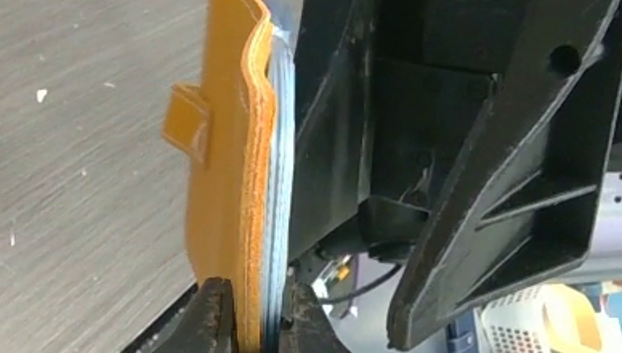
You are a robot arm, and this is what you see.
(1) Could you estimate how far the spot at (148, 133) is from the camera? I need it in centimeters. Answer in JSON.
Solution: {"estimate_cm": 55.8}
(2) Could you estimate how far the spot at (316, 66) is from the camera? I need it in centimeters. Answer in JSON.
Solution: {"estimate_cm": 20.4}
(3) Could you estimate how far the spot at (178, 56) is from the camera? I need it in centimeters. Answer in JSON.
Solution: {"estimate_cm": 60.2}
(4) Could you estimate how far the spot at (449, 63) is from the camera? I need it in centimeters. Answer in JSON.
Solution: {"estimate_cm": 21.9}
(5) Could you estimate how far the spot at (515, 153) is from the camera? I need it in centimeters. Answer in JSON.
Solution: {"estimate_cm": 17.6}
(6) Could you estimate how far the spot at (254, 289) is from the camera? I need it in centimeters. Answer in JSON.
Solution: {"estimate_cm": 11.1}
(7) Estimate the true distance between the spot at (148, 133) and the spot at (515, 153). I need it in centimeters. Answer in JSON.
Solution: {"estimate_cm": 42.4}
